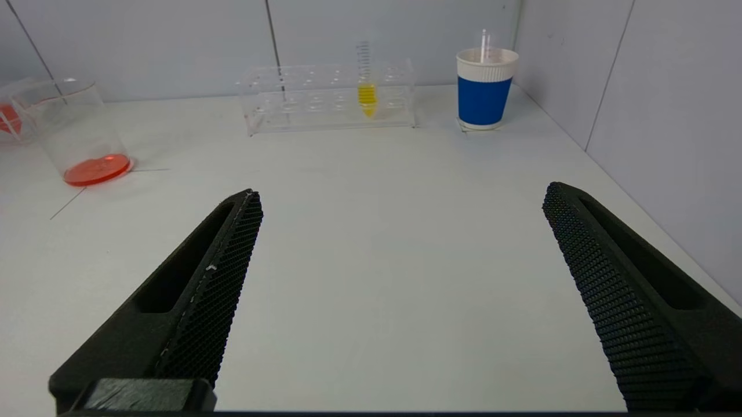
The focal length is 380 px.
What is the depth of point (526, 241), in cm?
33.1
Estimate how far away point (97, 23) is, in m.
0.60
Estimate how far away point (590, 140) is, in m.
0.44
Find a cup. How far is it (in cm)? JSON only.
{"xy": [488, 65], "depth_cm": 45.0}
